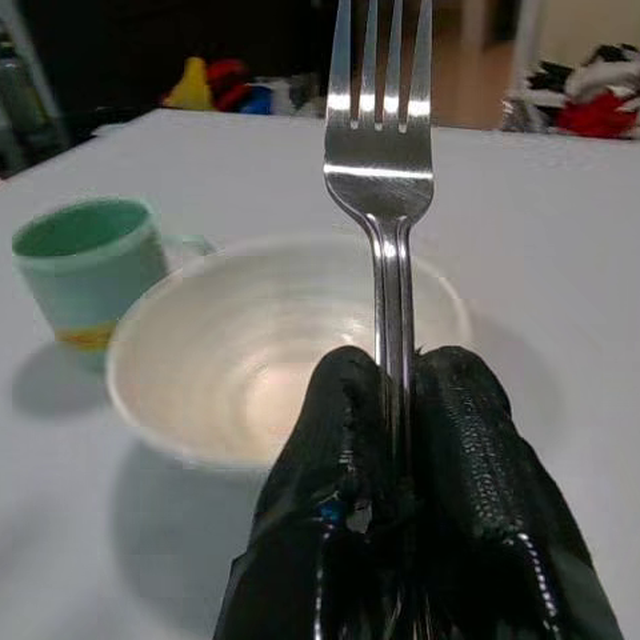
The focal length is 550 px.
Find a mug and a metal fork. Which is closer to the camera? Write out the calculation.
Mug: at (91, 256), depth ≈ 27.4 cm
Metal fork: at (378, 166), depth ≈ 12.1 cm
Comparison: 12.1 < 27.4
Closer to the camera: metal fork
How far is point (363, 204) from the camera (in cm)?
11.7
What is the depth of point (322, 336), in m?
0.298
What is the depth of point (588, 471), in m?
0.244
